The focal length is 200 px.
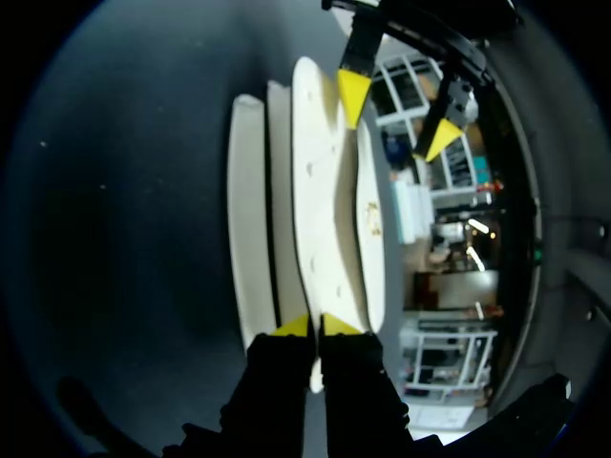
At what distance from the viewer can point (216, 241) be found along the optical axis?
110 millimetres

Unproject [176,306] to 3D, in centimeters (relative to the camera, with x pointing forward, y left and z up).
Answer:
(8.4, 7.3, -3.7)

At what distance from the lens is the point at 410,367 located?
2.532 meters

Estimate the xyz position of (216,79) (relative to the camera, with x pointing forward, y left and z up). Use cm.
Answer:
(10.5, 7.4, 11.9)

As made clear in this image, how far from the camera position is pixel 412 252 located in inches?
158.17

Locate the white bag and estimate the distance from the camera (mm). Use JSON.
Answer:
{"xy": [329, 191], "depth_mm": 110}

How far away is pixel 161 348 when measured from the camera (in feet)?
0.234

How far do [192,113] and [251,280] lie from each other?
0.386 feet

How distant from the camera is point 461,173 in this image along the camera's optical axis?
78.80 inches

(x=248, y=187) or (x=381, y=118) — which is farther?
(x=381, y=118)

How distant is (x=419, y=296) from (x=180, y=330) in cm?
497.7

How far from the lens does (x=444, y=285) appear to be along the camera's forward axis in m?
3.839

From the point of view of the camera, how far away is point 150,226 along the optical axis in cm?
7.7

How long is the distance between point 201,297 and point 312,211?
78 mm

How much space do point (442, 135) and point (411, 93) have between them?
3.733 meters

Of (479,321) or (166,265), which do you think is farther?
(479,321)

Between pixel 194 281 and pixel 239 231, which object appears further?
pixel 239 231

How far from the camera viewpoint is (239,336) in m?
0.114
